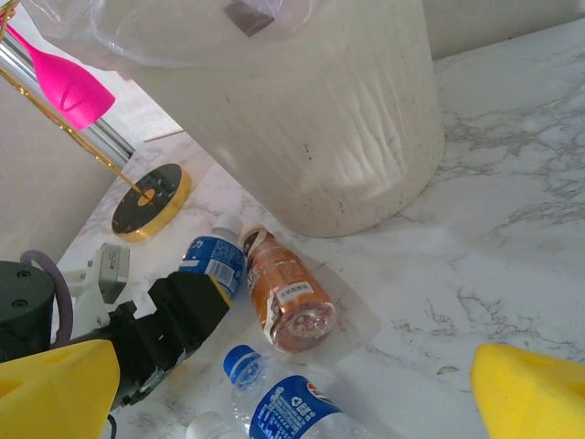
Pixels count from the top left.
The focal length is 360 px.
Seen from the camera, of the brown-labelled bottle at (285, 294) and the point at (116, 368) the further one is the brown-labelled bottle at (285, 294).
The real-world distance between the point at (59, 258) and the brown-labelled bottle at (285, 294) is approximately 0.662 metres.
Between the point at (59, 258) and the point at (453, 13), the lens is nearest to the point at (453, 13).
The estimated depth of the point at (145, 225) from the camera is 0.544 metres.
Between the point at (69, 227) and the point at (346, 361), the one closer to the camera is the point at (346, 361).
